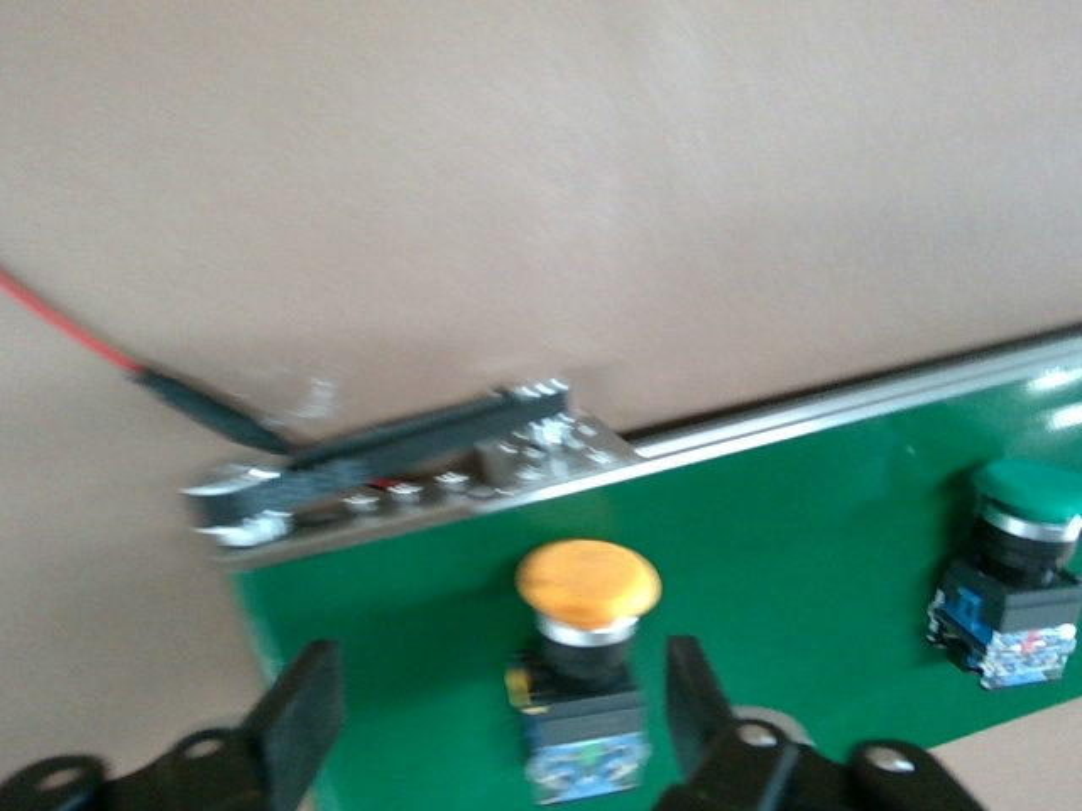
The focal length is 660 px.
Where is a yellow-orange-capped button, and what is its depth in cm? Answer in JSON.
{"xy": [587, 583], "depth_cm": 20.2}
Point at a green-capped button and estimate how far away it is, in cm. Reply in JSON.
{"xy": [1035, 490], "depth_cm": 22.5}
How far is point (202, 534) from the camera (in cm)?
25.7
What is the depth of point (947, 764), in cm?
37.1
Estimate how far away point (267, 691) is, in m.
0.128
